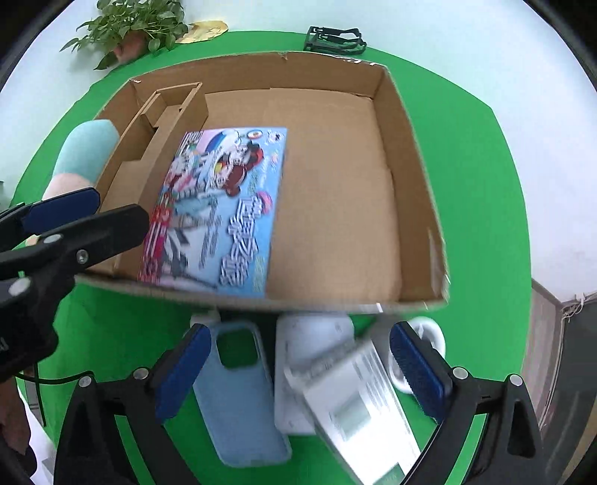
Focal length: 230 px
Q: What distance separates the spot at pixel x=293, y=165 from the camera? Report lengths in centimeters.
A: Roughly 24.5 cm
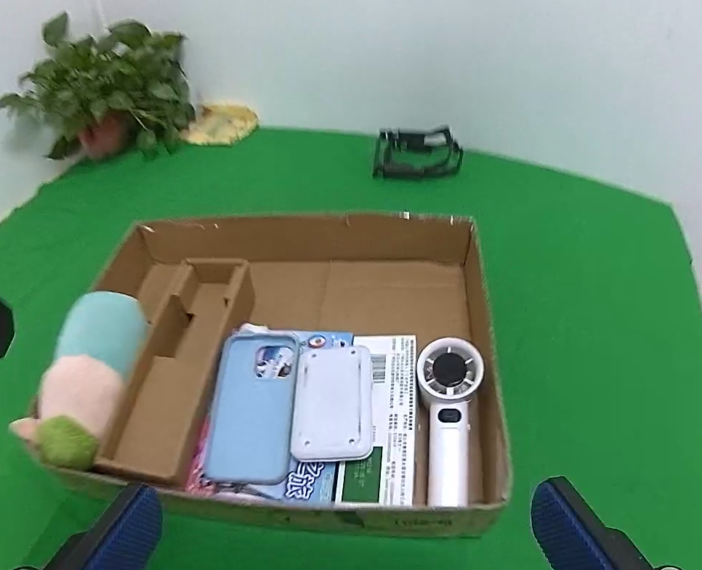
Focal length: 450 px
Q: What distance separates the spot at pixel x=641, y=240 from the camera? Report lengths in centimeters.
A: Roughly 60.9 cm
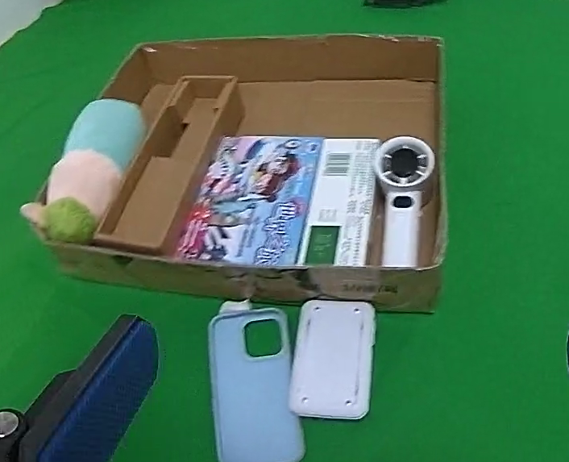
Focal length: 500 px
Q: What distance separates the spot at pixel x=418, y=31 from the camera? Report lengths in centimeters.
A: Roughly 74.3 cm
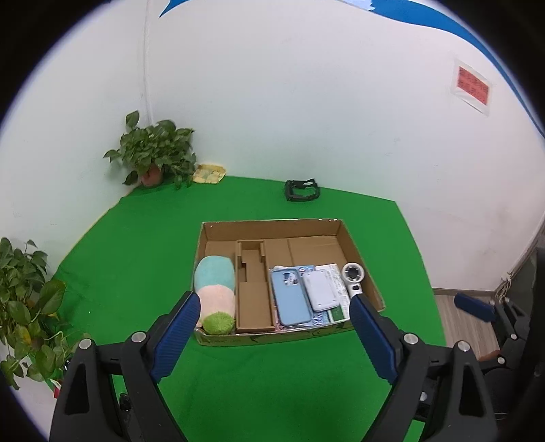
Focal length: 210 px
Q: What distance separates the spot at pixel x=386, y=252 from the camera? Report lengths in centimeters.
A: Roughly 68.5 cm
